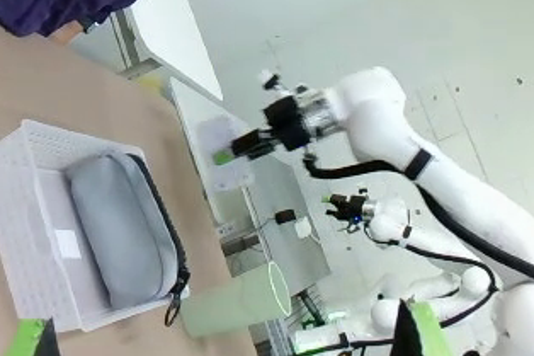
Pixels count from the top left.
Input: What does the grey pouch measure across? (Unit: inches) Digits only.
Output: 3.9
Input: Looking at this picture, how long is the grey pouch? (Unit: inches) Digits only.
Output: 7.0
